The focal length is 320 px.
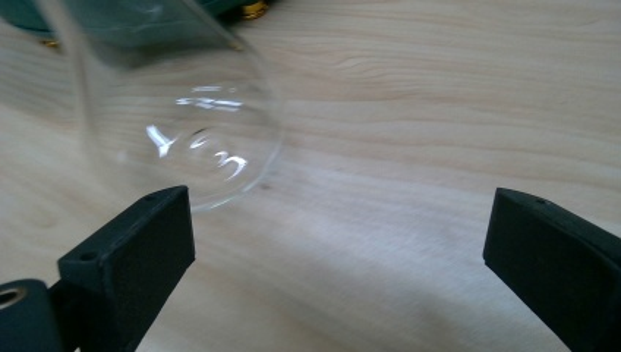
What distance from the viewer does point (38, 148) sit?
0.189 meters

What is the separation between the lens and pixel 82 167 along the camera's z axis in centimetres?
17.7

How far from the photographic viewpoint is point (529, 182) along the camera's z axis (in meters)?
0.142

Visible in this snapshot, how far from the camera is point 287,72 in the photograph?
0.660ft

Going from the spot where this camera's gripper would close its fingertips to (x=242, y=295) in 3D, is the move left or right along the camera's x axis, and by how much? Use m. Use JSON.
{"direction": "left", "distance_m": 0.036}

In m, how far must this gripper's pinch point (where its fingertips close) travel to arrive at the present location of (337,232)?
0.033

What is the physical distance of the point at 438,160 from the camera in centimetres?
15.4

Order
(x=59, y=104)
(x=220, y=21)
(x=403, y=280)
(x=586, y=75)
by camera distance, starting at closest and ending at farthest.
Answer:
(x=403, y=280) → (x=586, y=75) → (x=59, y=104) → (x=220, y=21)

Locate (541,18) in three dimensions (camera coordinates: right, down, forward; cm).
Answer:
(14.8, -10.1, 20.3)

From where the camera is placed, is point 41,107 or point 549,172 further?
point 41,107

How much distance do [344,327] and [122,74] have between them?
21.7 centimetres

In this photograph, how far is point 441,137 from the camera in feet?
0.528

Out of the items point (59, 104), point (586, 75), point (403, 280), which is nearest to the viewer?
point (403, 280)

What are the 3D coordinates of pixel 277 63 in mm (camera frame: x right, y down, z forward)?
(-21, -73, 207)

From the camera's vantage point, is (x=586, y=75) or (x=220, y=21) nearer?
(x=586, y=75)

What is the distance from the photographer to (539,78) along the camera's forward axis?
0.175 m

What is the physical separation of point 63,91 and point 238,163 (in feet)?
0.495

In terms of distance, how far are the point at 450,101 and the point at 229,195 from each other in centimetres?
12.8

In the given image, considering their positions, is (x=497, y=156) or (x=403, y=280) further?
(x=497, y=156)

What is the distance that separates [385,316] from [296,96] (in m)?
0.127

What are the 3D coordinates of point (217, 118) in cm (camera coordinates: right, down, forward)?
(-5.4, -3.4, 18.6)

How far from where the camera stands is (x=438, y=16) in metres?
0.215

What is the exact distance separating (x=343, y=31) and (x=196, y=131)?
12.0 cm

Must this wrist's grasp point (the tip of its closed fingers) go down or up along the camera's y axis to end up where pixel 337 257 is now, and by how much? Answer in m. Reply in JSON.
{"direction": "down", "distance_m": 0.028}

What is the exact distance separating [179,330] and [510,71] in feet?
0.698

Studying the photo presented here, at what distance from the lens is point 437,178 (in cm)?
14.9

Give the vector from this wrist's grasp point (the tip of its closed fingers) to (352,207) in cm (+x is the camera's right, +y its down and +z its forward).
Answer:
(1.0, 0.8, 3.3)
